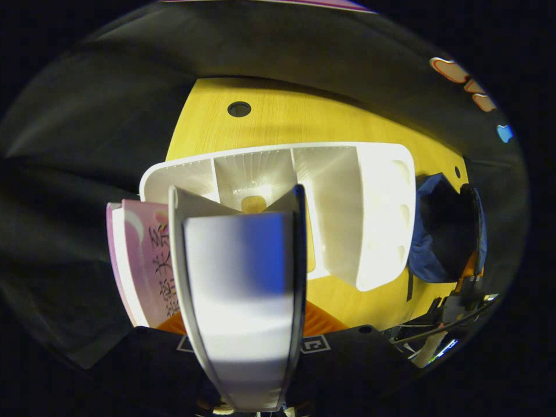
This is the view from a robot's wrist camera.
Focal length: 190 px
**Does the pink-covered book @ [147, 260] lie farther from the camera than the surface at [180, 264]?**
Yes.

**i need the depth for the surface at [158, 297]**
Around 13 centimetres.

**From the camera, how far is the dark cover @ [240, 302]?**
Around 6 centimetres.

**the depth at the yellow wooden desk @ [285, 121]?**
Around 37 centimetres.

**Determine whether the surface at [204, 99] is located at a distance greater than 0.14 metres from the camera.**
Yes.

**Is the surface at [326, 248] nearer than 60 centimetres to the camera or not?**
Yes.

